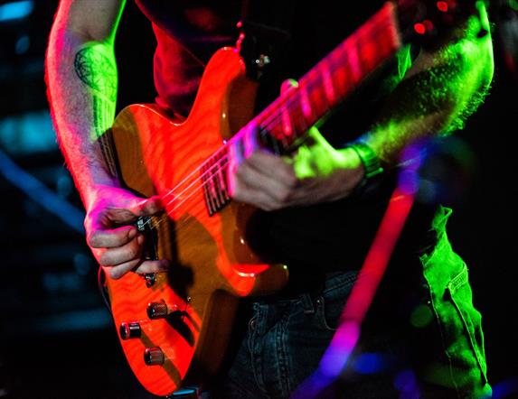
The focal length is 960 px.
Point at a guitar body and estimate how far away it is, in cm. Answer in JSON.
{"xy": [187, 235], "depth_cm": 134.7}
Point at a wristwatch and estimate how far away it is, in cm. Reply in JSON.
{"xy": [367, 161], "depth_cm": 114.9}
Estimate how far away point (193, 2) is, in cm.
144.5
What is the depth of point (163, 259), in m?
1.39
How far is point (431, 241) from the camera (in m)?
1.27
